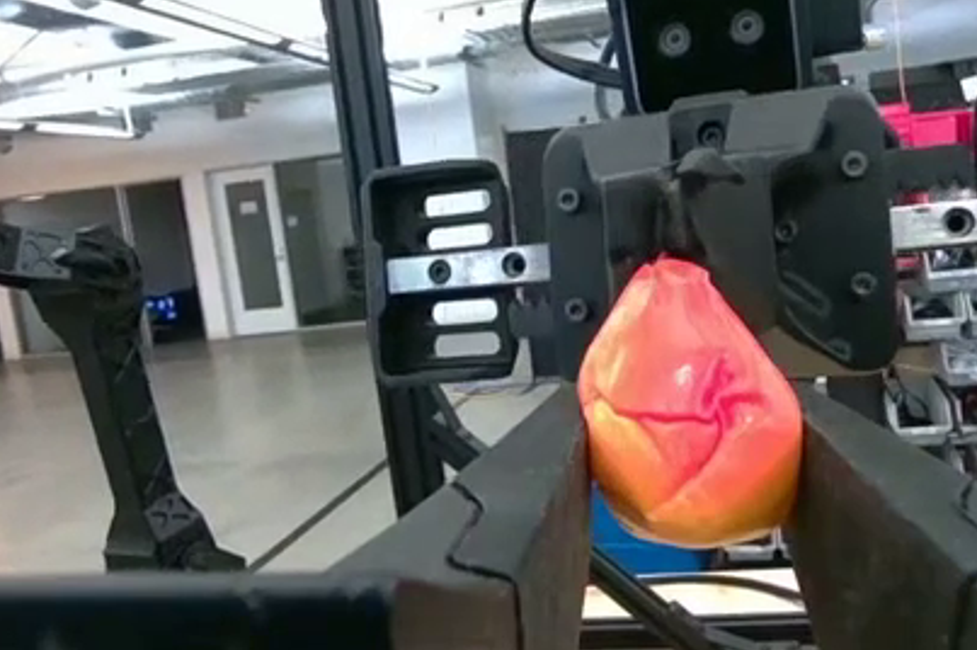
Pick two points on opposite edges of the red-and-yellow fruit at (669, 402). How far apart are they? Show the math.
Physical size ≈ 3.2 cm
Opposite edges: (607, 318), (766, 535)
Apparent size = √((766 − 607)² + (535 − 318)²) = 269 px
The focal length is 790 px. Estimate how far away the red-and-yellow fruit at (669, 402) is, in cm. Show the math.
Distance = focal length × physical size / apparent size = 790 × 3.2 / 269 = 9.4 cm
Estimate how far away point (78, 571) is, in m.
3.182
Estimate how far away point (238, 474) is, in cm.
405.2
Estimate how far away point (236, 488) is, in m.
3.868
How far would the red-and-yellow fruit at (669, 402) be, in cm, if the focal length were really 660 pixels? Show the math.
Distance = focal length × physical size / apparent size = 660 × 3.2 / 269 = 7.9 cm
